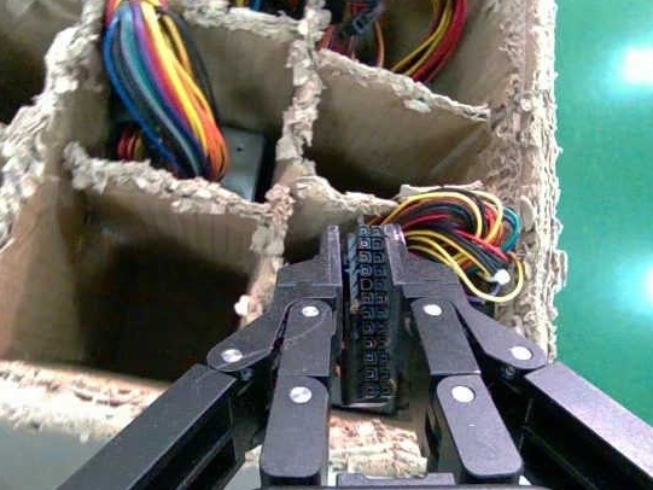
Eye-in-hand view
depth of the point seen at (x=368, y=311)
Round it.
14 cm
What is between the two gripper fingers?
a long black connector with rows of pin holes
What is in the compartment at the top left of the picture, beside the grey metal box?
a bundle of multicoloured wires
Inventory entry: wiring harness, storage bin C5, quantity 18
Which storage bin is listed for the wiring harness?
C5
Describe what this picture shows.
A black two-fingered gripper holds a long black multi-pin connector over a worn, divided cardboard box with bundles of coloured wires in some compartments, on a green surface.
